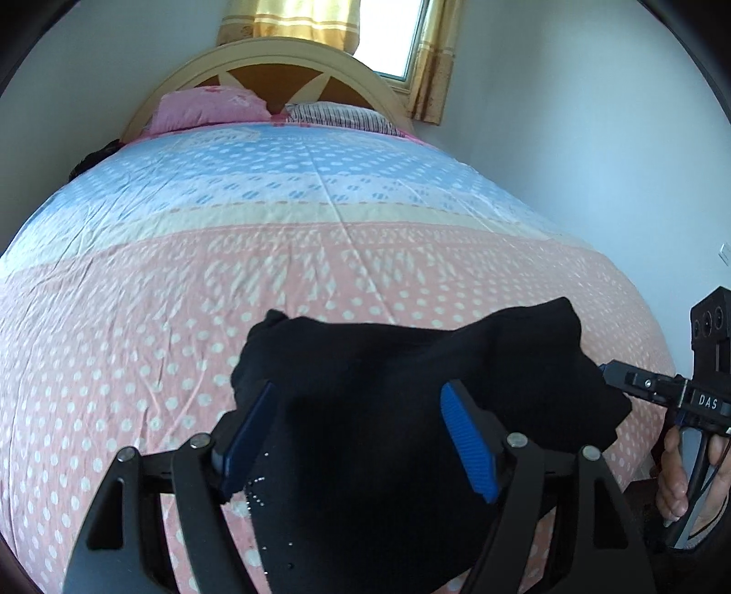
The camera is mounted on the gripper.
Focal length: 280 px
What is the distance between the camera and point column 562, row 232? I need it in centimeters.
63.9
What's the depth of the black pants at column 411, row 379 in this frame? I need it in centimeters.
14.4
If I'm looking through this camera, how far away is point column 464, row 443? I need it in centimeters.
8.4
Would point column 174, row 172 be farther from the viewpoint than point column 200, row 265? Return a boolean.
True
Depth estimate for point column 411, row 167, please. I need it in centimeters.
70.7
